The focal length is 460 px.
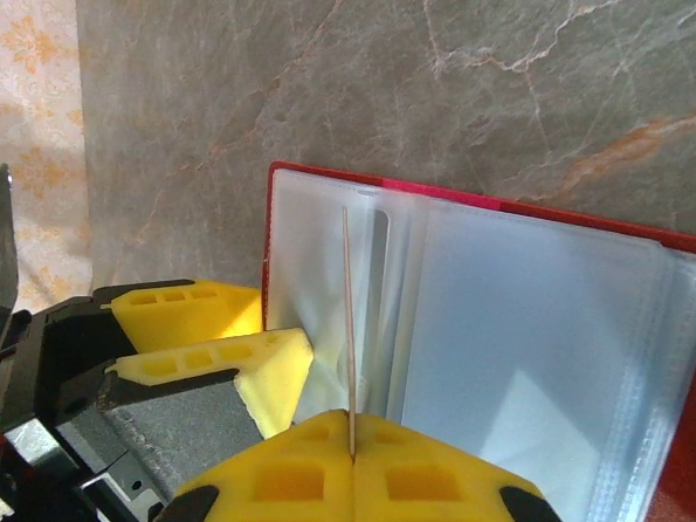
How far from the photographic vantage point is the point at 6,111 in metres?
0.516

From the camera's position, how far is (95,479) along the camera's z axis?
130mm

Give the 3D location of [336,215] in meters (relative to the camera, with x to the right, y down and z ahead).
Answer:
(-0.004, -0.015, 0.149)

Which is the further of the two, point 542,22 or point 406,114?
point 406,114

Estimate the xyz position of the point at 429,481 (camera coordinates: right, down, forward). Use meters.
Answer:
(0.013, 0.035, 0.071)

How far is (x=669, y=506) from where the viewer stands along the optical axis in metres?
0.083

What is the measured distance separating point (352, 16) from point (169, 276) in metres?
0.223

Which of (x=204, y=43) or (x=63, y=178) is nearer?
(x=204, y=43)

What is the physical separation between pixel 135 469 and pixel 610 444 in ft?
0.410

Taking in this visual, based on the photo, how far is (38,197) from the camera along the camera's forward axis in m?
0.548

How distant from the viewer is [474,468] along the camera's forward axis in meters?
0.068

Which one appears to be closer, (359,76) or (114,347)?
(359,76)

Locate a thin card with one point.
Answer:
(349, 321)

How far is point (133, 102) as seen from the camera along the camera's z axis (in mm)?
343

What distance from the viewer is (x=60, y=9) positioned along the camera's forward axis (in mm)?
532

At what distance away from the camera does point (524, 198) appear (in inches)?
4.28

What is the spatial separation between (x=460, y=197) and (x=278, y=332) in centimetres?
8.0

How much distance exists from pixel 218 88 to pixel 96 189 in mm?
295
